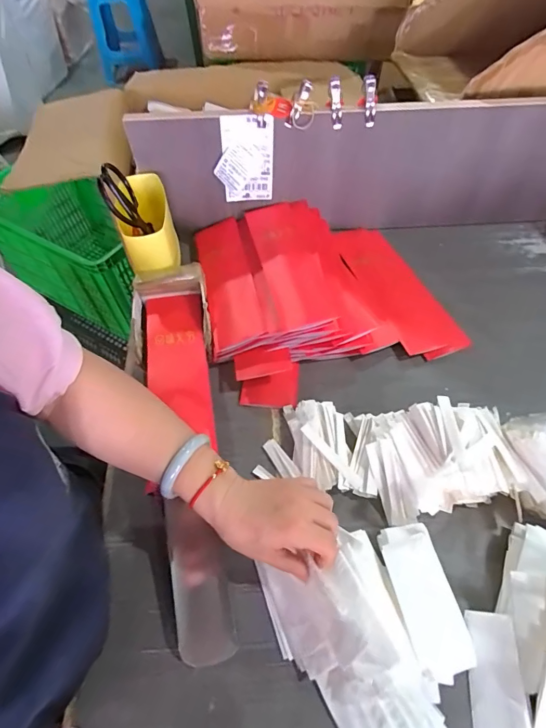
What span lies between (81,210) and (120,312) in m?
0.658

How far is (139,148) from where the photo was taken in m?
0.591

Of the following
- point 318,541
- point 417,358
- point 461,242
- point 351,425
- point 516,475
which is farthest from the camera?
point 461,242

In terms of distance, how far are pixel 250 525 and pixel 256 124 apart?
0.531m

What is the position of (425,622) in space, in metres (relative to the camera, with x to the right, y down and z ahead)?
(0.141, 0.240, 0.370)

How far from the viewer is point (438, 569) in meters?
0.393

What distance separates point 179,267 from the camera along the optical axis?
1.917ft

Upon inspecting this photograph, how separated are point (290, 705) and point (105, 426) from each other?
304 millimetres

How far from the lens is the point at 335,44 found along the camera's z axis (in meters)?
1.014

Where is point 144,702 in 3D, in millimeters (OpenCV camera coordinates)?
(-117, 307, 362)

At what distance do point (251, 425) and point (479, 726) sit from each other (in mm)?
356

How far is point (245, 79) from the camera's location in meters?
1.035

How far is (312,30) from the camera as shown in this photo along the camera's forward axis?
100.2 cm

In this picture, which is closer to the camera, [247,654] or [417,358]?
[247,654]

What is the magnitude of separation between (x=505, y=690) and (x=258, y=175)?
68.8 centimetres

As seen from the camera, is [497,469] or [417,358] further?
[417,358]

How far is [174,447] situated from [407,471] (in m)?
0.255

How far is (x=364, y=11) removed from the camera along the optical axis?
0.975 meters

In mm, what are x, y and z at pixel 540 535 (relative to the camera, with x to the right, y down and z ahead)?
(274, 176, 409)

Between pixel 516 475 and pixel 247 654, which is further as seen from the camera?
pixel 516 475

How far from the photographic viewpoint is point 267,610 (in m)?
0.399

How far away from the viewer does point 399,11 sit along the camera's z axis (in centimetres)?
95.8

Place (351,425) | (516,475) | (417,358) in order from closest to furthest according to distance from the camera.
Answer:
(516,475) < (351,425) < (417,358)
